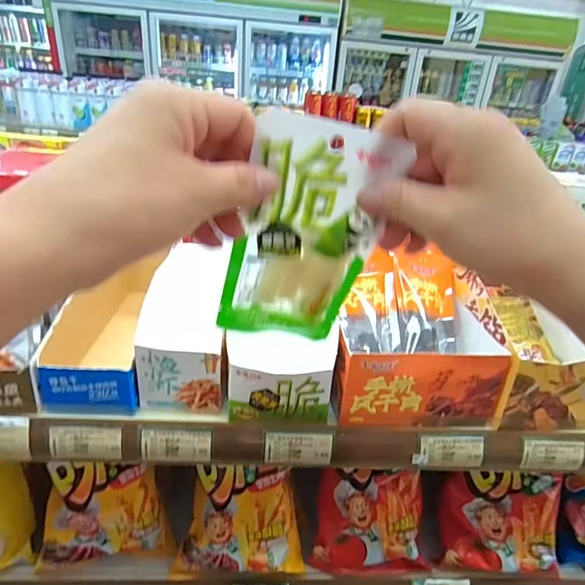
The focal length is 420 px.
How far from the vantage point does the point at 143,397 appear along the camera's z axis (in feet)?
1.207

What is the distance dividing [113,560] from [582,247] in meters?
0.533

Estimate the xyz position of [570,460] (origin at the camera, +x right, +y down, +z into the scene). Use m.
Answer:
(0.258, 0.156, 0.391)

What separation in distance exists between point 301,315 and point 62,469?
31.2cm

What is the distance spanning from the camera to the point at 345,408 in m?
0.367

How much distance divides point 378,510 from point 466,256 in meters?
0.379

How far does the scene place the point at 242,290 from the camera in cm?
28.5

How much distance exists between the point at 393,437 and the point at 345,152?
26.4 centimetres

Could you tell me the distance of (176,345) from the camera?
1.153 ft

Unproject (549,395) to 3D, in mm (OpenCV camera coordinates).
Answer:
(224, 90, 368)

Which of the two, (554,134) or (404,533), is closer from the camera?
(404,533)

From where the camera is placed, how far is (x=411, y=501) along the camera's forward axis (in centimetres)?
49.5

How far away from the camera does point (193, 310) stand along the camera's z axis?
37.0 cm

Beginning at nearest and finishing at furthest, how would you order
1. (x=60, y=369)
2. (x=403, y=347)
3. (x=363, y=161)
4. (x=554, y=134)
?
(x=363, y=161) → (x=60, y=369) → (x=403, y=347) → (x=554, y=134)

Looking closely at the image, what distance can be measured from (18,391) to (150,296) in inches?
5.13

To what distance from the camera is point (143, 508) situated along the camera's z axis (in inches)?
17.73

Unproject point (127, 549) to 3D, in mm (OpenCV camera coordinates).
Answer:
(-180, 281, 461)

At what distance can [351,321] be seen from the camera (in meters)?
0.424

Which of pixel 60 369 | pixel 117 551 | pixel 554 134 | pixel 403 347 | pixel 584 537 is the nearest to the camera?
pixel 60 369

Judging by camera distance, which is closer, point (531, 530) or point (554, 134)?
point (531, 530)

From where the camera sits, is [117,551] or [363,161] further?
[117,551]

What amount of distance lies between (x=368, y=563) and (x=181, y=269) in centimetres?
38.5

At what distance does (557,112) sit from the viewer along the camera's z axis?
2113 millimetres
